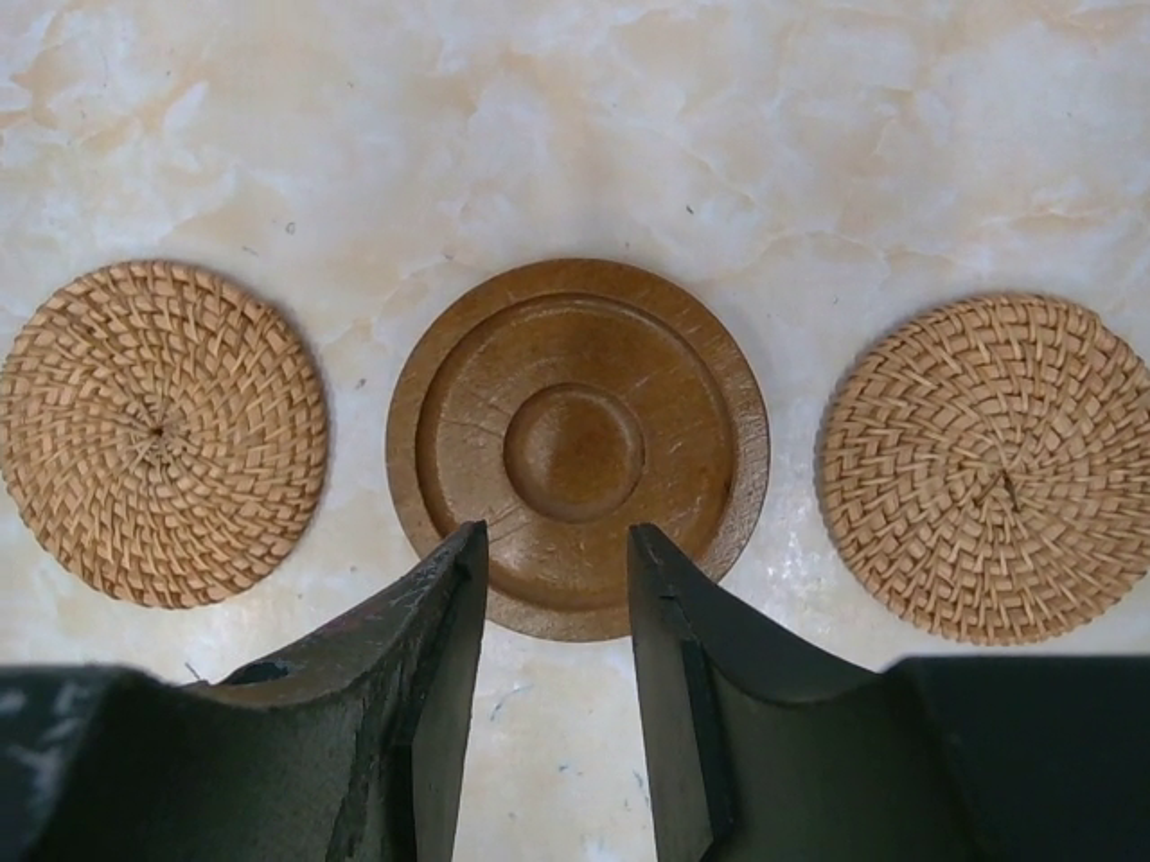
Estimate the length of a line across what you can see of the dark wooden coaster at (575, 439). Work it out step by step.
Physical span ≈ 10.8 cm
Edge pixels: (414, 542), (737, 348)
Span in the image = √((737 − 414)² + (542 − 348)²) = 377 px
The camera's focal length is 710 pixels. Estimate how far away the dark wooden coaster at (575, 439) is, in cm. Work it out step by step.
Depth = focal length × physical span / span in the image = 710 × 10.8 / 377 = 20.3 cm
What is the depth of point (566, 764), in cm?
22.0
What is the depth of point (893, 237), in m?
0.199
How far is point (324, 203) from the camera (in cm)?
20.9
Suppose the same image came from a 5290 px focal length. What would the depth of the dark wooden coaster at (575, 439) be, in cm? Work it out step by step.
Depth = focal length × physical span / span in the image = 5290 × 10.8 / 377 = 151.5 cm
